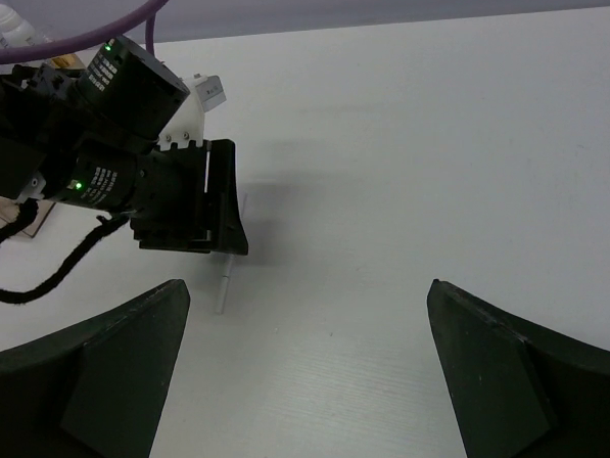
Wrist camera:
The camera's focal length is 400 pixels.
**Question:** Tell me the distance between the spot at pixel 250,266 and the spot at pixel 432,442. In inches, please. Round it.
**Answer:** 9

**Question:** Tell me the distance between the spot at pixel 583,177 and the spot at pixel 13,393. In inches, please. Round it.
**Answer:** 18

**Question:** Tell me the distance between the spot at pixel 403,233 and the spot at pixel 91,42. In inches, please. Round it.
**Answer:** 12

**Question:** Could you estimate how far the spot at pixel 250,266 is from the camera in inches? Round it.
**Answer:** 17

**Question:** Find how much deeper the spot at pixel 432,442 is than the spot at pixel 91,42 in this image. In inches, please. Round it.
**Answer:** 3

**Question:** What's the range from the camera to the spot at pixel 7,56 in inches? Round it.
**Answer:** 9

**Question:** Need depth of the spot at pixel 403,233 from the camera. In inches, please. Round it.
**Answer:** 16

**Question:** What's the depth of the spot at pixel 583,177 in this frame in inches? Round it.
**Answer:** 15

